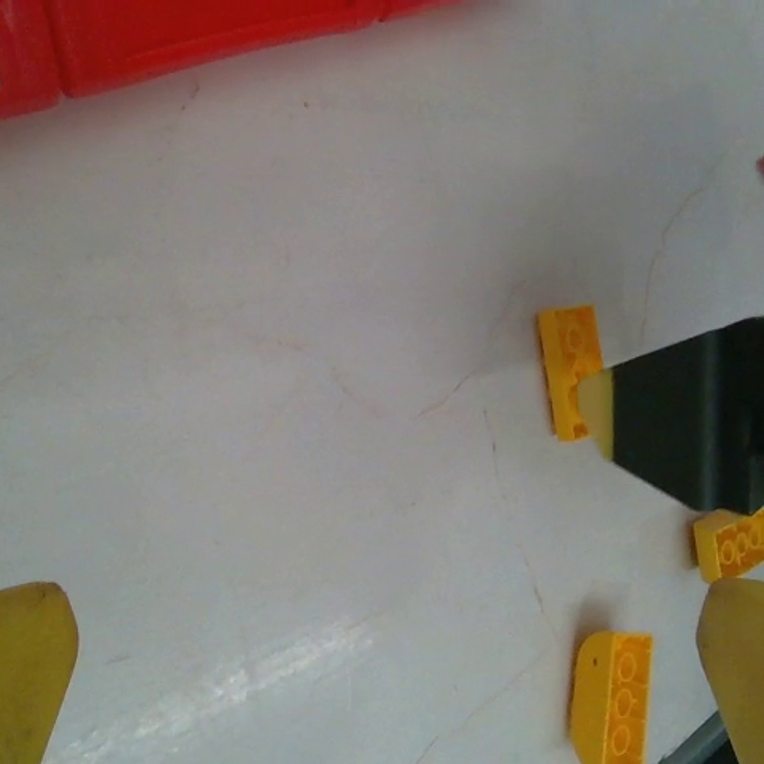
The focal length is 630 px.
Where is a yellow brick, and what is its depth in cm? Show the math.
Location: (613, 661)
Edge pixels: (574, 696), (649, 701)
Size in pixels = √((649 - 574)² + (701 - 696)²) = 75 px
Actual size ≈ 3.5 cm
Distance from the camera = focal length · actual size / size in pixels = 630 · 3.5 / 75 = 29.4 cm
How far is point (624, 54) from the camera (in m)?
0.37
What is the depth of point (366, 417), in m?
0.25
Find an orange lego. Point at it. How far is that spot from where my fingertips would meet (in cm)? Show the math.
Where the fingertips would meet: pixel (385, 614), depth ≈ 9.4 cm
Orange lego: pixel (570, 343), depth ≈ 30.2 cm
Forward = object depth - fingertip depth = 30.2 - 9.4 = 20.8 cm
Right of the fingertips ≈ 9.3 cm
Down from the fingertips ≈ -5.3 cm
Distance = √(forward² + right² + down²) = √(20.8² + 9.3² + (-5.3)²) = 23.4 cm
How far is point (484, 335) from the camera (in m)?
0.29
